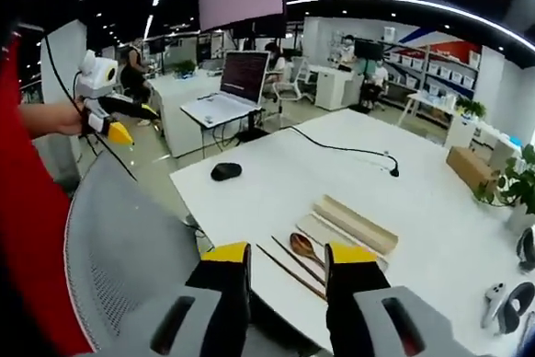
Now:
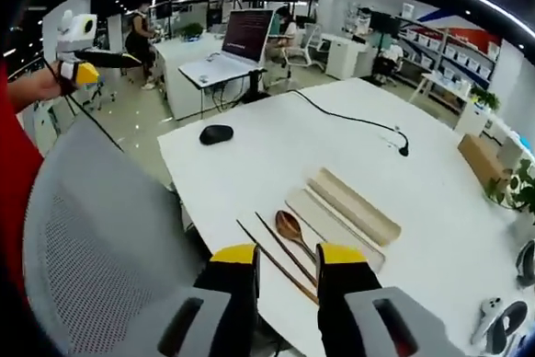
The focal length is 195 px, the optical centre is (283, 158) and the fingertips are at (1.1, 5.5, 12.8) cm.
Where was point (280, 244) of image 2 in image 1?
[296, 260]
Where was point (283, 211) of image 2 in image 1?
[296, 233]
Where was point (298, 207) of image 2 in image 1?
[307, 229]
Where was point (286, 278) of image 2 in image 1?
[303, 286]
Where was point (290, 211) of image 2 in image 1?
[301, 232]
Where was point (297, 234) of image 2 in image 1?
[310, 250]
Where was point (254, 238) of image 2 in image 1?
[272, 256]
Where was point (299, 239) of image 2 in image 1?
[312, 255]
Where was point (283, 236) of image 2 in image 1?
[298, 253]
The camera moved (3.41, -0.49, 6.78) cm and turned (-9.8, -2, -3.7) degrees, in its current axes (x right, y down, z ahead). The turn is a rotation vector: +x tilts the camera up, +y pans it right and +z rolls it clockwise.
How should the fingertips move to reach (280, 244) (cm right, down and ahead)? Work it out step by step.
In image 1: (296, 260)
Lens distortion: too large to triangulate
Depth ≈ 32.7 cm
Right of the camera ≈ -0.4 cm
Down from the camera ≈ 15.4 cm
Offset = (right, down, depth) - fingertips = (-0.4, 15.4, 32.7) - (1.1, 5.5, 12.8) = (-1.5, 9.9, 19.9) cm
Between the fingers? no
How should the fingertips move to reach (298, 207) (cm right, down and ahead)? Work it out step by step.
In image 1: (307, 229)
Lens distortion: too large to triangulate
Depth ≈ 39.0 cm
Right of the camera ≈ 3.1 cm
Down from the camera ≈ 10.0 cm
Offset = (right, down, depth) - fingertips = (3.1, 10.0, 39.0) - (1.1, 5.5, 12.8) = (2.0, 4.5, 26.2) cm
Between the fingers? no
